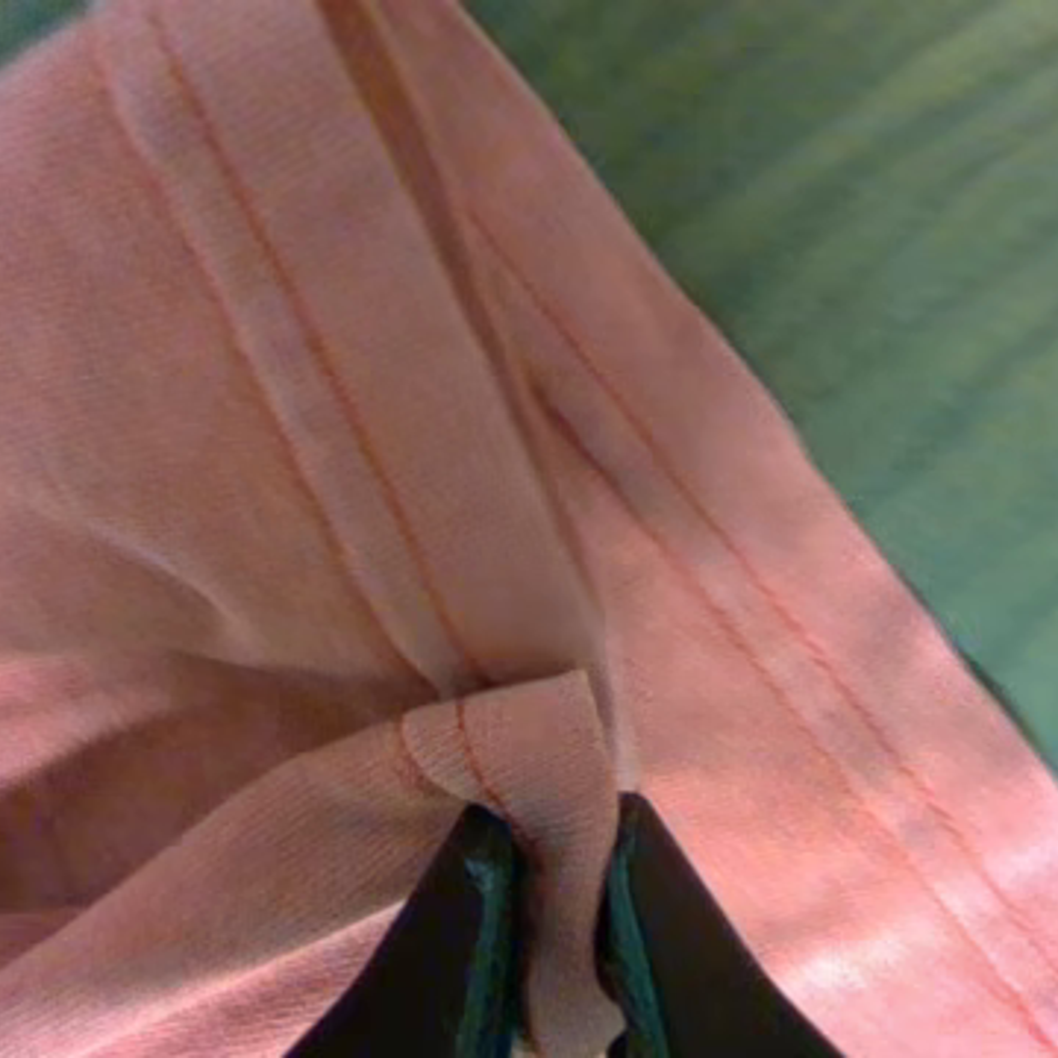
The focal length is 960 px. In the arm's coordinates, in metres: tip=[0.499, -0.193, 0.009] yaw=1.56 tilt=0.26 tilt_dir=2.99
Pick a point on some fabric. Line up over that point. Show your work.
Fabric: pixel (227, 515)
Going straight down, the gripper lands at: (547, 874)
Offset right in the image ≈ -0.032 m
Offset up in the image ≈ 0.035 m
Image right, in the arm's axes = (cos(yaw), sin(yaw)) = (cos(1.56), sin(1.56)) = (0.011, 1.000)
Image up, in the arm's axes = (-sin(yaw), cos(yaw)) = (-1.000, 0.011)
Move = offset right × image right + offset up × image up = -0.032 × (0.011, 1.000) + 0.035 × (-1.000, 0.011) = (-0.035, -0.032) m
New position = tip + move = (0.499, -0.193) + (-0.035, -0.032) = (0.464, -0.225) m
Length of the move = √((-0.035)² + (-0.032)²) = 0.047 m
Lined up before moving (within 0.02 m)? 0.047 ≥ 0.02, so no
